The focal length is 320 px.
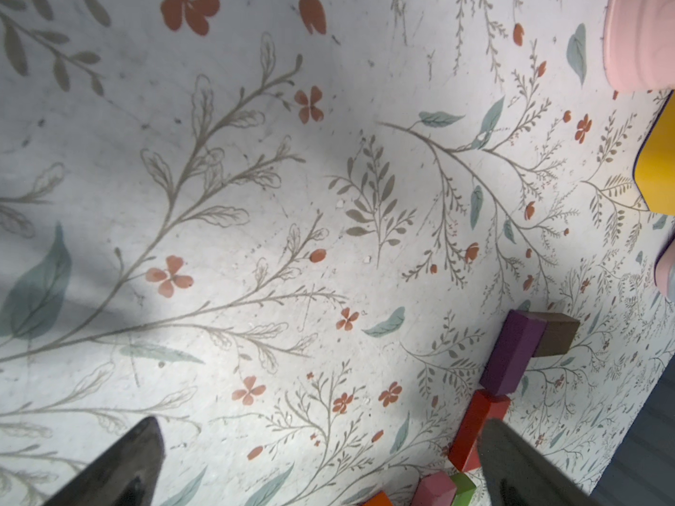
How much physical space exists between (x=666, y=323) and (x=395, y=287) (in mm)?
546

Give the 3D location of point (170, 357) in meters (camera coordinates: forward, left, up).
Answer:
(0.118, 0.063, -0.037)

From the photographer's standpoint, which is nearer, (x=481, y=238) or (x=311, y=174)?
(x=311, y=174)

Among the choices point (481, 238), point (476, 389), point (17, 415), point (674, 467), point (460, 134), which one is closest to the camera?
point (17, 415)

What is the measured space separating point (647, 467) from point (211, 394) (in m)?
0.820

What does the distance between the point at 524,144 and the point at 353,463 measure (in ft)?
0.666

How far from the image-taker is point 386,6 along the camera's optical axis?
11.9 centimetres

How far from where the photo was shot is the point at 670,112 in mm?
254

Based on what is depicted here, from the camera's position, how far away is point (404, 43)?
128 millimetres

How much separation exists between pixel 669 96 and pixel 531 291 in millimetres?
180

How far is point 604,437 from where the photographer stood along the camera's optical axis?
1.680ft

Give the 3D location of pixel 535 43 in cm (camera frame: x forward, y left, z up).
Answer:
(16.6, -9.9, 9.8)

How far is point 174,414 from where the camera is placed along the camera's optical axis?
12.6cm

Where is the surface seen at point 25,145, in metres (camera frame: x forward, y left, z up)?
(0.080, 0.082, 0.026)

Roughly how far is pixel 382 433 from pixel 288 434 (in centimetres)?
7.1

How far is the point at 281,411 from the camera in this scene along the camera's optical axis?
0.508ft

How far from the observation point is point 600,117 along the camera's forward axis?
219 mm

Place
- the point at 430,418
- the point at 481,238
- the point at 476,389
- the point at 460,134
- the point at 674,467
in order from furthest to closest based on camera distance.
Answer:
the point at 674,467
the point at 476,389
the point at 430,418
the point at 481,238
the point at 460,134

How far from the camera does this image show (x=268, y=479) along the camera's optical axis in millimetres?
165

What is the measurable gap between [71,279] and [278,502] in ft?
0.500

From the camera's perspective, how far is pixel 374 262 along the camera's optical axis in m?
0.156

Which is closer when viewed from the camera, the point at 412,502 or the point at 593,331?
the point at 412,502

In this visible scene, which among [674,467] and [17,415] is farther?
[674,467]
